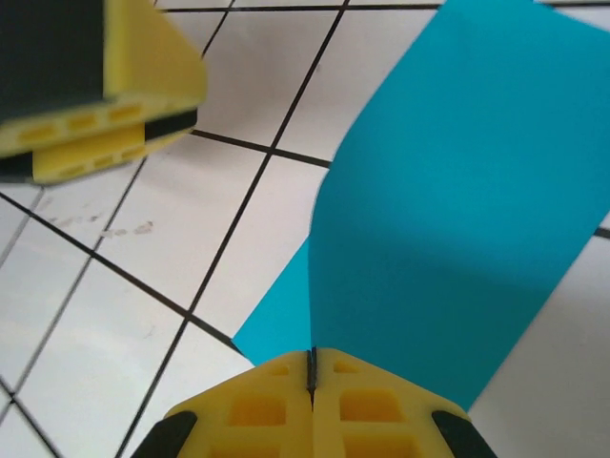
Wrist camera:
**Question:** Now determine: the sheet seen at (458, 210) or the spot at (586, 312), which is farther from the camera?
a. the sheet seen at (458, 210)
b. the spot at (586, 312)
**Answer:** a

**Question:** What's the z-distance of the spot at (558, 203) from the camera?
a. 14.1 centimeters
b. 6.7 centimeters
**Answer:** a

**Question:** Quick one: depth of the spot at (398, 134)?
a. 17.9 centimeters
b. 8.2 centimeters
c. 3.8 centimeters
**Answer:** a

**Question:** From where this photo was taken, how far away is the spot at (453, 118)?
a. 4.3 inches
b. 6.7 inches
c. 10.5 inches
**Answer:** b

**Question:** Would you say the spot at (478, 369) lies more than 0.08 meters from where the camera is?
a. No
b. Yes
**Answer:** b

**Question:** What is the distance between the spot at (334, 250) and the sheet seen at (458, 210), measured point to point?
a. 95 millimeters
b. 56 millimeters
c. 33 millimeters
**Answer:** b

